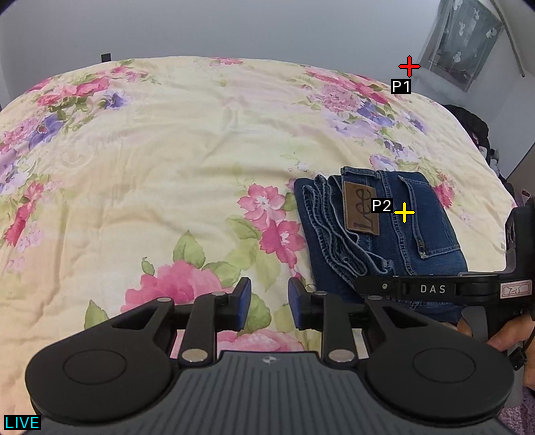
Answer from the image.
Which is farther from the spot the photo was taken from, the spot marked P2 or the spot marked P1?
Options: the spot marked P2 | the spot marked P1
the spot marked P1
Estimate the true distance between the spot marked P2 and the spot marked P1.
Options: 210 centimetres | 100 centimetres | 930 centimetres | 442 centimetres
210 centimetres
